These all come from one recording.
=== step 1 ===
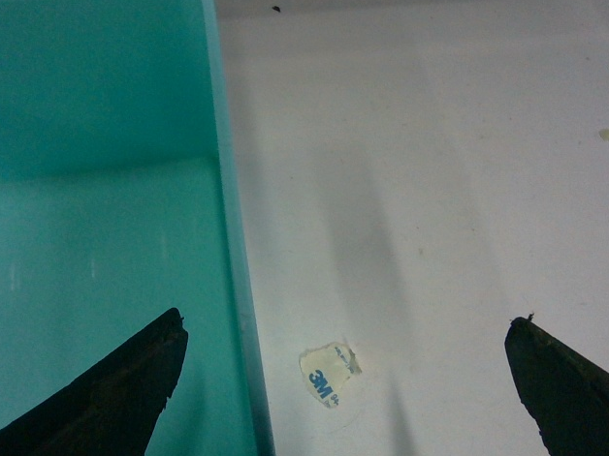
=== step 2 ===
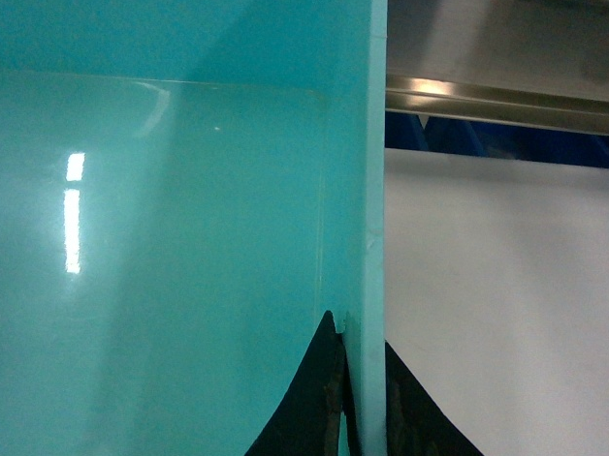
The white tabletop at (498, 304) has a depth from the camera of 31.6 centimeters.
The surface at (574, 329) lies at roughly 31.0 centimeters from the camera.
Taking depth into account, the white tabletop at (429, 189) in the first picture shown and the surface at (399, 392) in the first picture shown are 11.3 centimeters apart.
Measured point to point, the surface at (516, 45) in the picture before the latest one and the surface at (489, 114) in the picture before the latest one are 7.0 centimeters apart.
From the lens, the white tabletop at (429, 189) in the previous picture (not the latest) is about 22.4 centimeters away.
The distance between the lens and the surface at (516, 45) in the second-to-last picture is 27.3 centimeters.
